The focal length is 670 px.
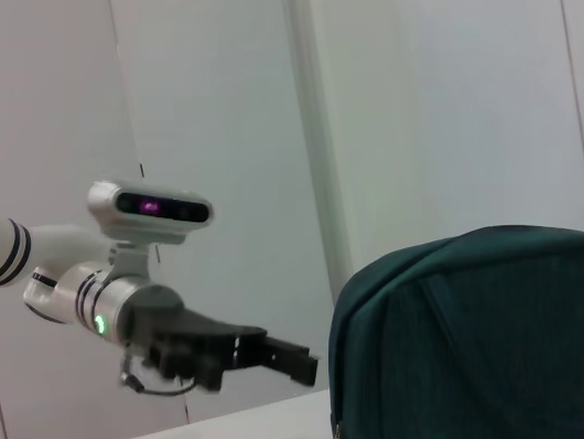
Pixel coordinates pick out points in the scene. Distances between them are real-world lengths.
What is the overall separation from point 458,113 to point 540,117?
0.525ft

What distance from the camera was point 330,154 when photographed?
1.341m

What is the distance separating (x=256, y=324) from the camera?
1371 mm

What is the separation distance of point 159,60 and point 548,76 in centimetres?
87.5

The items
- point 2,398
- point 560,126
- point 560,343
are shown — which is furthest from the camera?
point 2,398

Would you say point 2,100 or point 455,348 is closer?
point 455,348

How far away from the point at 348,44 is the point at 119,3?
1.666ft

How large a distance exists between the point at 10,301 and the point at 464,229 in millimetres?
872

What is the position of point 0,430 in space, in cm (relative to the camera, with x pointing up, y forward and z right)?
(-39.9, 128.4, -54.8)

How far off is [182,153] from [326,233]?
33.6cm

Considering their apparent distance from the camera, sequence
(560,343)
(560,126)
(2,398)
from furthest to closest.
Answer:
(2,398) > (560,126) > (560,343)

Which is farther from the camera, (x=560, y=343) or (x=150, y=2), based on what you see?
(x=150, y=2)

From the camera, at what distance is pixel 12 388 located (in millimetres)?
1290

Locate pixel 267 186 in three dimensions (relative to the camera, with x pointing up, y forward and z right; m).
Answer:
(0.067, 1.377, -0.051)

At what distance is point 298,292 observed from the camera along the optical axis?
4.544 ft

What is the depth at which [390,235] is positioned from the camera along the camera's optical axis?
1139 millimetres

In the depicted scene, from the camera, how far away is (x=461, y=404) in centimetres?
34.7

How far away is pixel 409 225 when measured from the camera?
1.068 m

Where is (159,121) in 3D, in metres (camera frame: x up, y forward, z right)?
(0.197, 1.372, -0.267)

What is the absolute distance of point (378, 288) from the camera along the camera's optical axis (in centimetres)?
37.8

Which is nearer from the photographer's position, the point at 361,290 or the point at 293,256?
the point at 361,290

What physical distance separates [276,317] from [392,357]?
3.376 feet

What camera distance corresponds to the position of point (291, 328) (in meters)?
1.385
